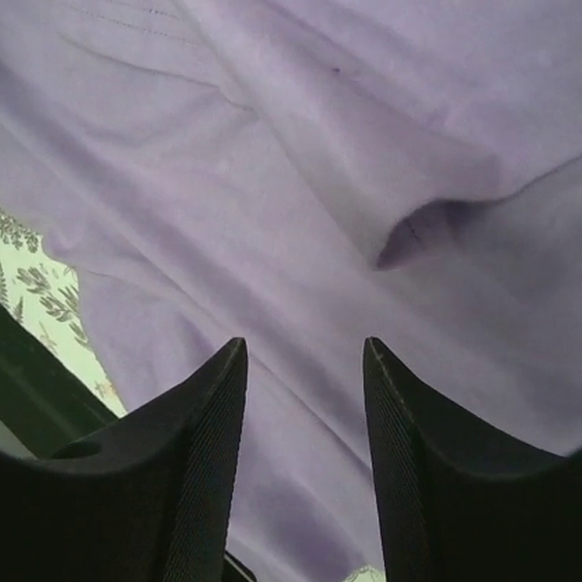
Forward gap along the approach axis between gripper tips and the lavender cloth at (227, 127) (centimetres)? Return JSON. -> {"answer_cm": 8.6}
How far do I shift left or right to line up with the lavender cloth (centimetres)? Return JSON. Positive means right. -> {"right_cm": -2.8}
